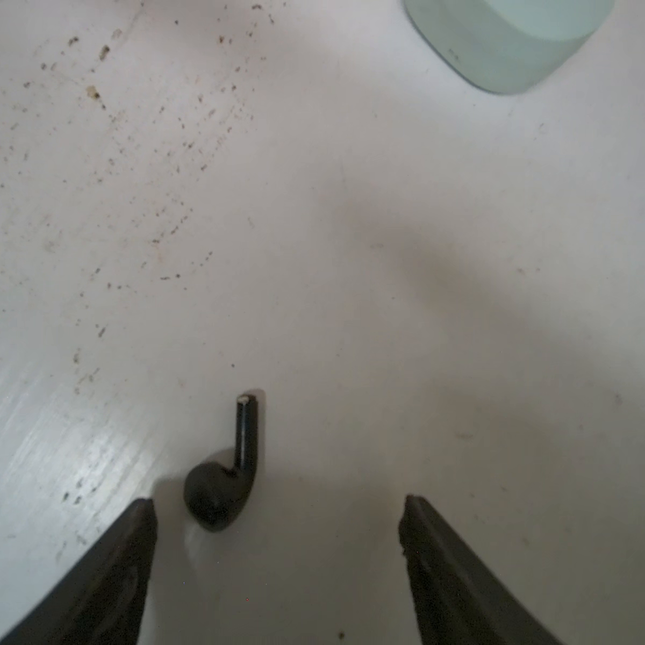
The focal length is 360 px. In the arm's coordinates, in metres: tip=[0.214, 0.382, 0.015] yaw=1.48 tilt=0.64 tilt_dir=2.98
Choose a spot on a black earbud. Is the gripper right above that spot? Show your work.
Black earbud: at (217, 494)
Where the gripper would land: (274, 510)
Gap right in the image ≈ -0.015 m
Gap up in the image ≈ 0.006 m
Image right, in the arm's axes = (cos(yaw), sin(yaw)) = (cos(1.48), sin(1.48)) = (0.091, 0.996)
Image up, in the arm's axes = (-sin(yaw), cos(yaw)) = (-0.996, 0.091)
Move = gap right * image right + gap up * image up = -0.015 * (0.091, 0.996) + 0.006 * (-0.996, 0.091) = (-0.007, -0.014) m
New position = tip + move = (0.214, 0.382) + (-0.007, -0.014) = (0.207, 0.368) m
Distance to move = sqrt((-0.007)^2 + (-0.014)^2) = 0.016 m
Lined up (within 0.02 m)? 0.016 < 0.02, so yes
